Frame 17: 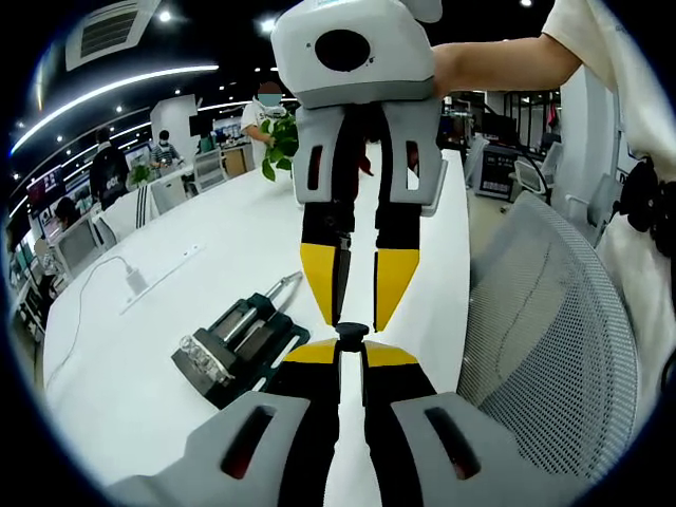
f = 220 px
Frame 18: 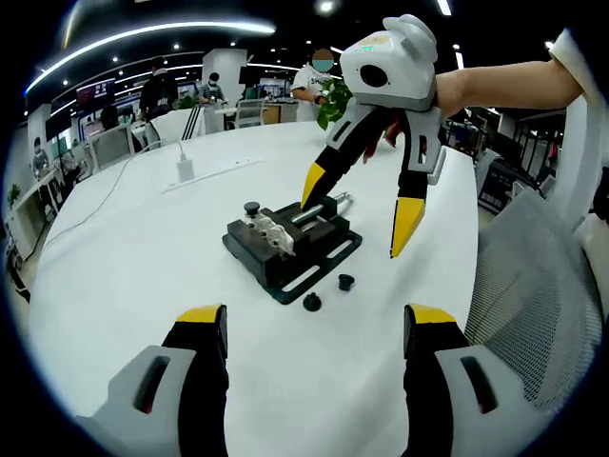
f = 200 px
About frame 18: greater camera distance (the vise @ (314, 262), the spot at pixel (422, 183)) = the vise @ (314, 262)
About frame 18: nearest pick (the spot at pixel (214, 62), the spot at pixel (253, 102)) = the spot at pixel (253, 102)
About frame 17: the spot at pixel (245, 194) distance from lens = 0.837 meters
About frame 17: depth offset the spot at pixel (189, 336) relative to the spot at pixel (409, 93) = 0.108 meters
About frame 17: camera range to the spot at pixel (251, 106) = 1.296 meters
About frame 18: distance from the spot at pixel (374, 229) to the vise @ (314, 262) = 0.127 meters
